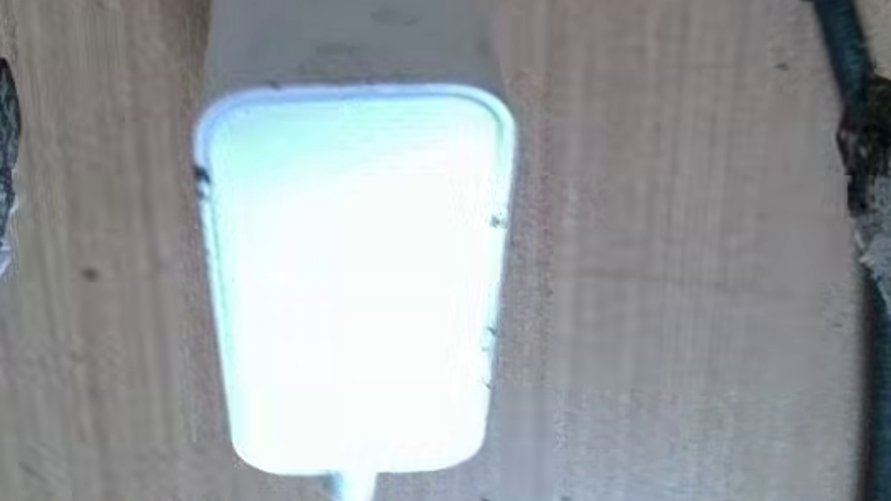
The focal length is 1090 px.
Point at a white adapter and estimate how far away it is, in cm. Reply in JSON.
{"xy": [358, 132], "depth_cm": 9.5}
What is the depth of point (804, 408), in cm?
17.7
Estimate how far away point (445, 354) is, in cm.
11.1
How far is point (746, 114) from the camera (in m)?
0.161
